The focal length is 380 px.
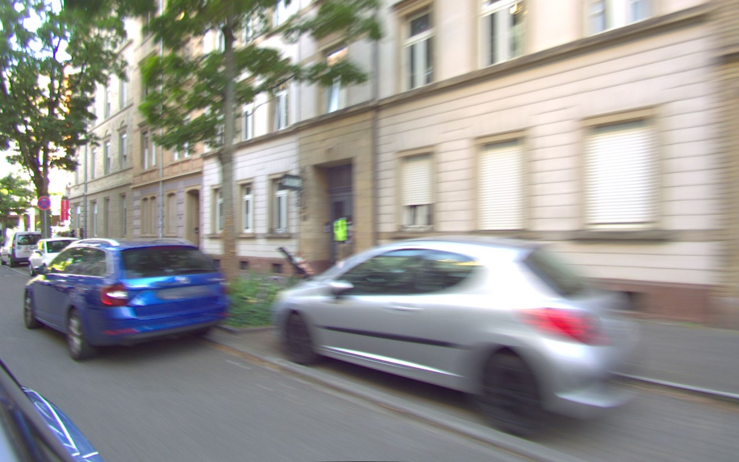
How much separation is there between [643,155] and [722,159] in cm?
99

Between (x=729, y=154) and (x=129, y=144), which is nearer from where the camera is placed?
(x=729, y=154)

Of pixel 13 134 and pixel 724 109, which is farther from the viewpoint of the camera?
pixel 13 134

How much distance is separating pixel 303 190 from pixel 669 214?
8.75 meters

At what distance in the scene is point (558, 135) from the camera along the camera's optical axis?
716cm

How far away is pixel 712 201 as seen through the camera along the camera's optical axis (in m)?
5.73

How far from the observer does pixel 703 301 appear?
572 centimetres

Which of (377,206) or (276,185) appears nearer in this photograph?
(377,206)

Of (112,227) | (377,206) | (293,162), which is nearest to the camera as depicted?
(377,206)

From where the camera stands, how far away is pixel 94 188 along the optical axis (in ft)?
88.1

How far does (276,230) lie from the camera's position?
1322 centimetres

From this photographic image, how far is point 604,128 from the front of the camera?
6820 millimetres

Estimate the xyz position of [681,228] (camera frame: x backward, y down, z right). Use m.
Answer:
(-5.96, -0.02, 4.94)

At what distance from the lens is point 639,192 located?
253 inches

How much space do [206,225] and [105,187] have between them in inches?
546

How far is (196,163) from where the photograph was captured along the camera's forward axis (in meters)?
16.8

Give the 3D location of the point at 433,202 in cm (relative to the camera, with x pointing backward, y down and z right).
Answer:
(-902, -61, 164)

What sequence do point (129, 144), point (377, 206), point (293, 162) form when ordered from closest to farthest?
point (377, 206) → point (293, 162) → point (129, 144)

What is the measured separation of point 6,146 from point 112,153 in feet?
17.6

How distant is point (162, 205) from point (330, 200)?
452 inches

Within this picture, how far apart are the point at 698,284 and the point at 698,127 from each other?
2323 mm

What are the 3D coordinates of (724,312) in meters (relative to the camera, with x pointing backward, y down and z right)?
(-5.53, 1.16, 5.19)

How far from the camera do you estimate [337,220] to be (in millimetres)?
12042
